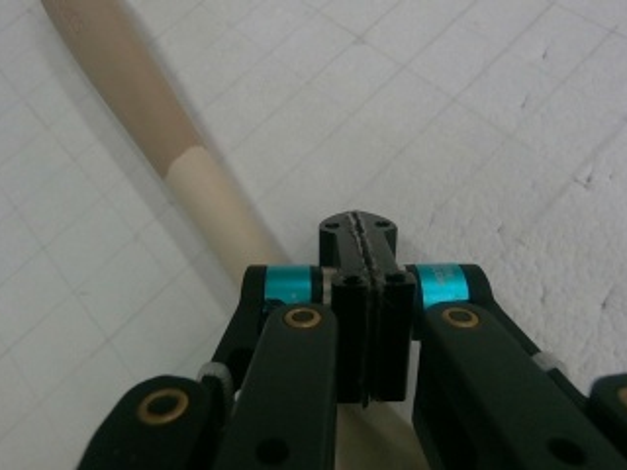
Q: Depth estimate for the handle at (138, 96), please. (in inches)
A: Roughly 5.2 in from the viewpoint.
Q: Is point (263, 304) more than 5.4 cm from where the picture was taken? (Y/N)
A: Y
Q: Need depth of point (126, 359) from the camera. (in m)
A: Roughly 0.113 m.
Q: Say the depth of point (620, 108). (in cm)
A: That's 11.8 cm.
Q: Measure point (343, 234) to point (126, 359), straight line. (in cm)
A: Somewhere around 7.0 cm.
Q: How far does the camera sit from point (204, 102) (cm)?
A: Approximately 14.0 cm.
